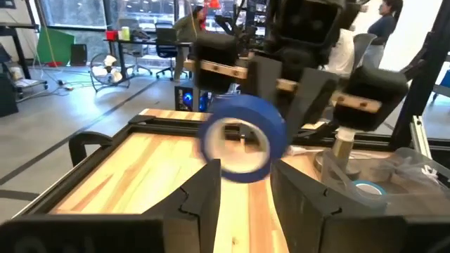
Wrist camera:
1. Is the fingertip distance to the roll at (244,109) shorter than 3 centimeters? Answer yes or no.
no
